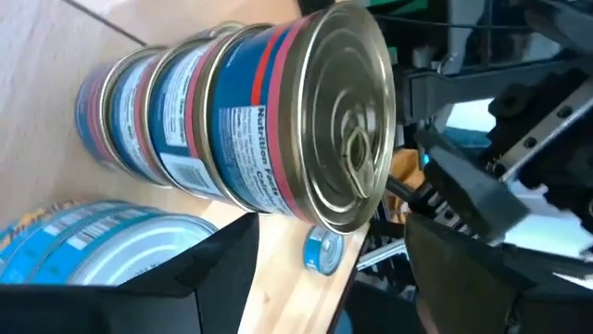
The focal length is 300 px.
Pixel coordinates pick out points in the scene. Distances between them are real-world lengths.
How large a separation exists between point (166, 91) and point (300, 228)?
398mm

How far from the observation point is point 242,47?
11.4 centimetres

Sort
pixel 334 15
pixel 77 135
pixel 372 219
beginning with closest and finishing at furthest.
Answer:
pixel 334 15 < pixel 77 135 < pixel 372 219

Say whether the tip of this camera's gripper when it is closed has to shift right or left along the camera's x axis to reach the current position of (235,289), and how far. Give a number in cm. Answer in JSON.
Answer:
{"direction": "left", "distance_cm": 2.7}

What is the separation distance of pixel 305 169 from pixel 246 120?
0.089 ft

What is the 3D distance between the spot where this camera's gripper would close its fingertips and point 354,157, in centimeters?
3.1

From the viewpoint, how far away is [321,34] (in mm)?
98

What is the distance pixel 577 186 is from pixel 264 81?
0.173m

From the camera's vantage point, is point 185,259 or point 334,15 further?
point 334,15

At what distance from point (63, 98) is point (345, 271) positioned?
2.018 feet

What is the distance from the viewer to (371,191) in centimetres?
13.7

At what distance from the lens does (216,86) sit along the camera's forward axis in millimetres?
113

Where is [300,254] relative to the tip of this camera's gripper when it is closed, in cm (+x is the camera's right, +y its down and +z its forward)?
(-0.7, 12.4, 40.1)

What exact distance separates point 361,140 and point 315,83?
0.040 meters

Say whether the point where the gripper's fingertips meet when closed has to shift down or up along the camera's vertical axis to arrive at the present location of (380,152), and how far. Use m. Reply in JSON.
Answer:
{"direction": "up", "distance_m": 0.028}

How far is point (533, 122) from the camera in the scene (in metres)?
0.169

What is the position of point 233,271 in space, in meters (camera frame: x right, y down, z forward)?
(-0.016, 0.025, 0.074)

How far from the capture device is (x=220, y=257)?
0.067 metres

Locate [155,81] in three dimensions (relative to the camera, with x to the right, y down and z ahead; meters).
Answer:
(-0.066, -0.041, 0.136)

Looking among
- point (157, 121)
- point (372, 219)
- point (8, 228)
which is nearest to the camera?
point (157, 121)

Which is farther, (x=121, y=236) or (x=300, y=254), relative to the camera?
(x=300, y=254)

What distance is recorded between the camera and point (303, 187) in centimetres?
10.0

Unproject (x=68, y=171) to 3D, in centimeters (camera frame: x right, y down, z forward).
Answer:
(-13.9, 0.0, 17.8)

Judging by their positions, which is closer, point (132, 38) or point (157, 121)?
point (157, 121)

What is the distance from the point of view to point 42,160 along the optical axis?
0.545 feet

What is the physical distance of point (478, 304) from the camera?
6.4 cm

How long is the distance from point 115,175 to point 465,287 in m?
0.212
